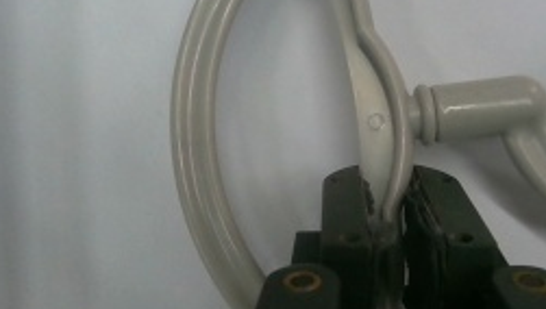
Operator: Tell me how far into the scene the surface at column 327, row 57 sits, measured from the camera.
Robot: 4.6 inches
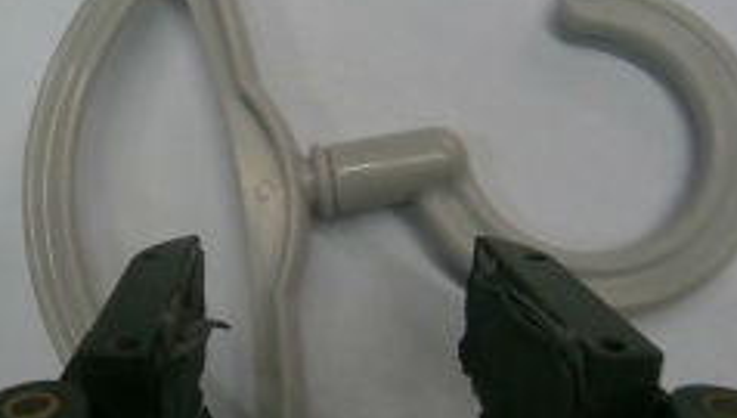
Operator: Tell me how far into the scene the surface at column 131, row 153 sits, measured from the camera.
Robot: 5.3 inches
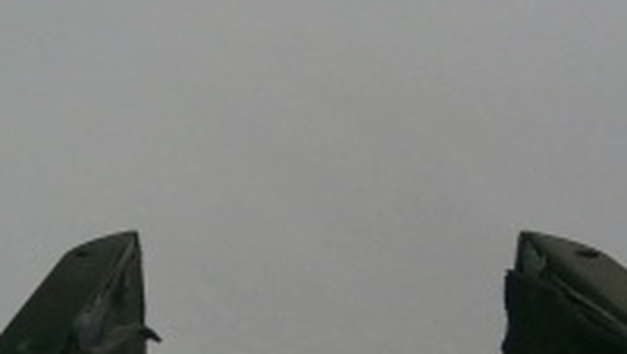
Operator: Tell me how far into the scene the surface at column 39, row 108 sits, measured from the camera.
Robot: 9.5 inches
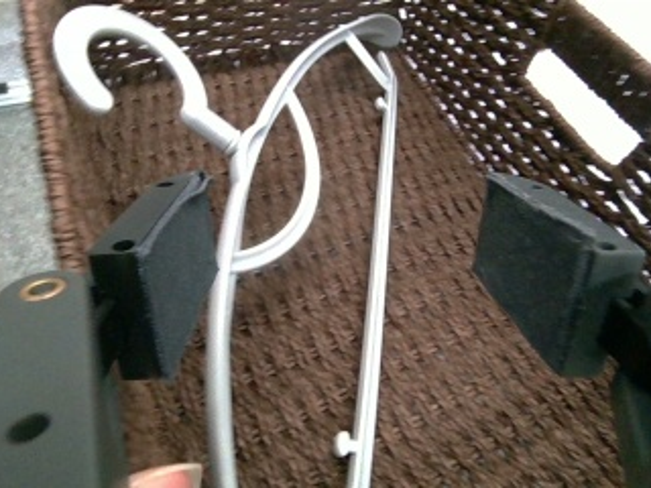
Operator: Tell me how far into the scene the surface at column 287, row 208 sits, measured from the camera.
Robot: 10.8 inches
